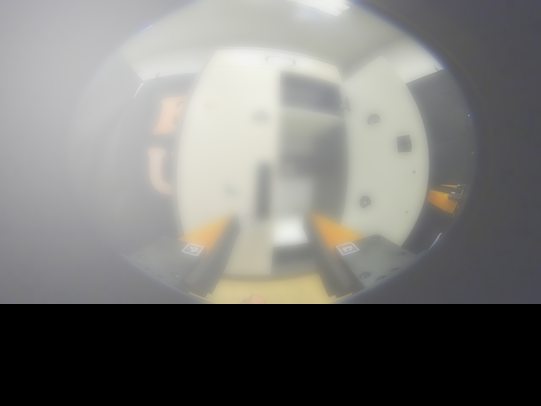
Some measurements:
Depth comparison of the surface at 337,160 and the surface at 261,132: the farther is the surface at 337,160.
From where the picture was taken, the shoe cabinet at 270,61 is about 38 cm away.
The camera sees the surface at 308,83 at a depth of 43 cm.
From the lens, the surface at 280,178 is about 65 cm away.
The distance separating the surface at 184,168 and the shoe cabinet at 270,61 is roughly 48 cm.
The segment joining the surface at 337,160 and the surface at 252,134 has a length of 33 cm.
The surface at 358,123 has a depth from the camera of 34 cm.
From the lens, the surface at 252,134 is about 32 cm away.
